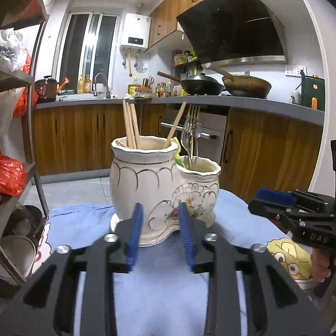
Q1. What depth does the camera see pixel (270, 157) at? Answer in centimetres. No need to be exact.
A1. 48

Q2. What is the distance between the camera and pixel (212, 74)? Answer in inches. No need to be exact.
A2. 52

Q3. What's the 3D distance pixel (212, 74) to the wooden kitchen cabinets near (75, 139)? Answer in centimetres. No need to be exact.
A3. 143

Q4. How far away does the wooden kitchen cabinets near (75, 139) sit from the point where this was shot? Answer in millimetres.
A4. 1274

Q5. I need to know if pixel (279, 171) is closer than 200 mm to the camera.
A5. Nope.

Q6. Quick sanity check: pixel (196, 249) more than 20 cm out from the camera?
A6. Nope.

